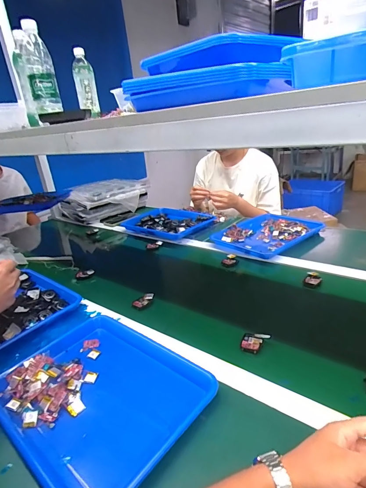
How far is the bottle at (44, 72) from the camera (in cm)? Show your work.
Edge pixels: (28, 18), (49, 113)
True size ~ 24.0 cm
Size in pixels = sqrt((49 - 28)**2 + (113 - 18)**2) = 97 px
Focal length ~ 310 px
Distance from the camera = focal length * true size / size in pixels = 310 * 24.0 / 97 = 76.7 cm
